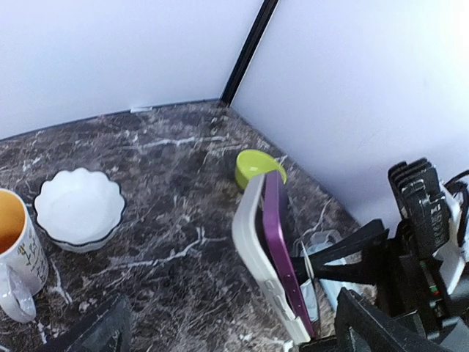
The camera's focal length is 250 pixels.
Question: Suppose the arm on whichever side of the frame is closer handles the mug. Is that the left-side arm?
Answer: yes

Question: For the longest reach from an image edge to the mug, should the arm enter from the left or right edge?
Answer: right

